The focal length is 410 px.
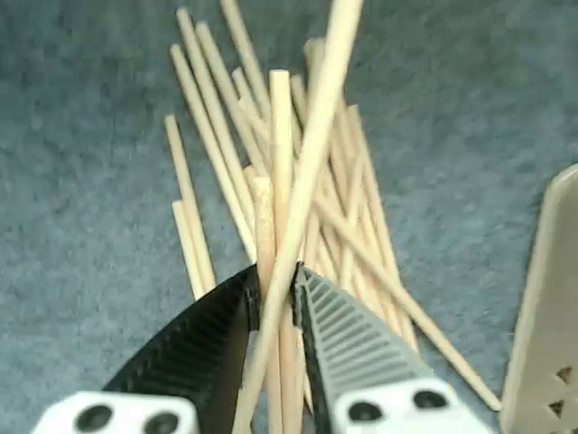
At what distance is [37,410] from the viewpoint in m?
0.21

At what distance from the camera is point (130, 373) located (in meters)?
0.08

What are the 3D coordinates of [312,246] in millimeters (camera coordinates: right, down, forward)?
(11, 13, 185)

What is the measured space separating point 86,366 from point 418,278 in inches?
6.73

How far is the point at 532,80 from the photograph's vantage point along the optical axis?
17.3cm

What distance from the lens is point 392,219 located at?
0.19 m

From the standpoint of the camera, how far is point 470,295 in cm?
19.5

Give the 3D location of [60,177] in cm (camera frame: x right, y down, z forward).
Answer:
(-10.3, -1.8, 18.7)

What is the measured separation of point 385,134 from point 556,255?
9.2cm

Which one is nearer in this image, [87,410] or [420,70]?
[87,410]

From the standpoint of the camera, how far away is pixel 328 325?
4.03 inches

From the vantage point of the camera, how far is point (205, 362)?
0.297ft

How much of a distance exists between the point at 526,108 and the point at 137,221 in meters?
0.18

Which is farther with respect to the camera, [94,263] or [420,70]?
[94,263]

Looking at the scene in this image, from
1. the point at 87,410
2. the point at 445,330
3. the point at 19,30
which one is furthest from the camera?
the point at 445,330

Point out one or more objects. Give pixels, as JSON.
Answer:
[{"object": "chopstick", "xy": [312, 154]}]

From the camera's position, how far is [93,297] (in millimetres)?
199

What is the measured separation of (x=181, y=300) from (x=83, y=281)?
0.157 feet
